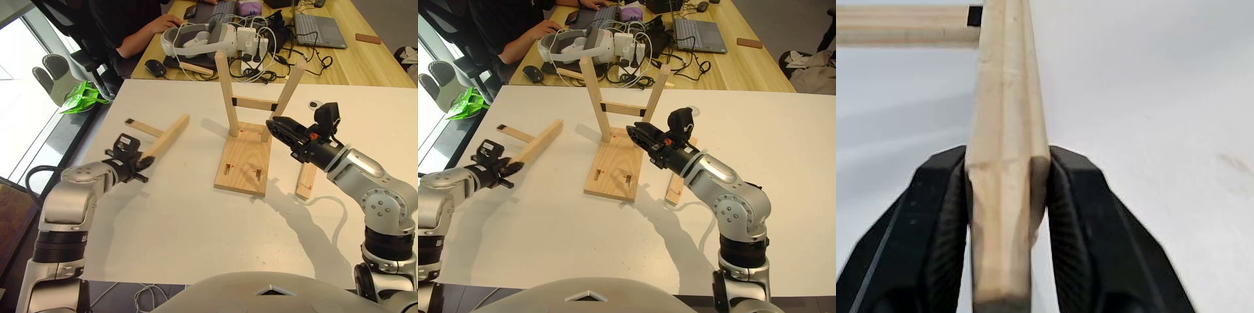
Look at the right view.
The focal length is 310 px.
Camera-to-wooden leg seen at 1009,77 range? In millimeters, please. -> around 103 mm
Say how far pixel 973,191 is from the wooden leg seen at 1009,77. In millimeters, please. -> around 45 mm
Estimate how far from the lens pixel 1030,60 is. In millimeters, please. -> around 113 mm
